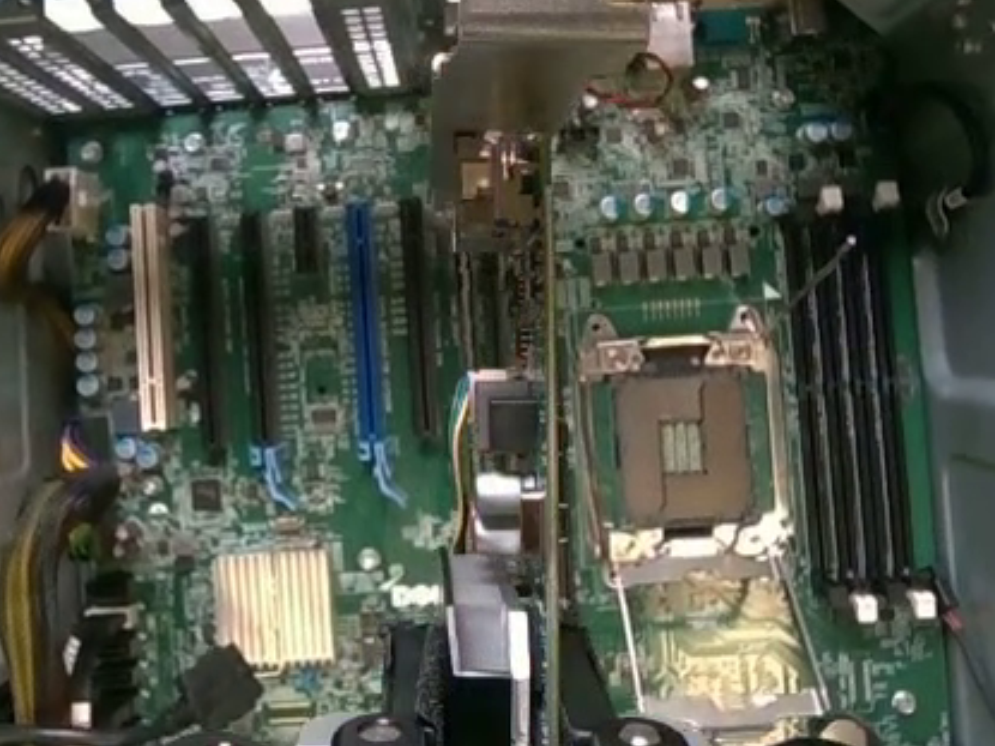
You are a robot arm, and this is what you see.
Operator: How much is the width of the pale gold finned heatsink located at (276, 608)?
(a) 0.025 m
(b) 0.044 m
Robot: (b)
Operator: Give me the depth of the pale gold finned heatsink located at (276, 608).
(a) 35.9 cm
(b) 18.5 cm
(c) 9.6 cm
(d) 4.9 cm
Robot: (a)
